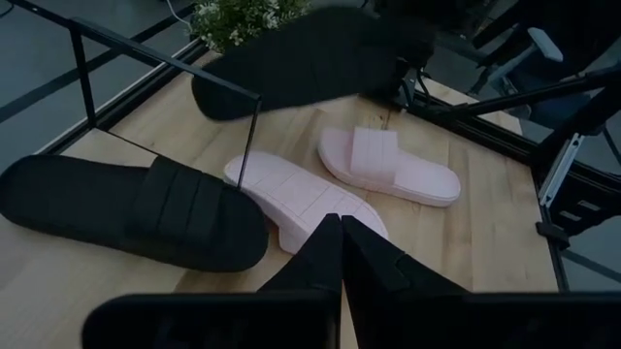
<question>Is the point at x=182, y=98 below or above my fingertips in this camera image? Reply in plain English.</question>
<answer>The point at x=182, y=98 appears above the fingertips in the camera image.</answer>
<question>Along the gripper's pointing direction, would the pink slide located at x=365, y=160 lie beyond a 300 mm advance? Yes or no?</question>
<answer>Yes.</answer>
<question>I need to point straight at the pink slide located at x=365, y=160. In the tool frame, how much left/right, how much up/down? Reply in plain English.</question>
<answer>Move 70 mm right and 86 mm down.</answer>
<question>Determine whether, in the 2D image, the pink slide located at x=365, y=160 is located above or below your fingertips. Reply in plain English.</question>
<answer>The pink slide located at x=365, y=160 appears above the fingertips in the 2D image.</answer>
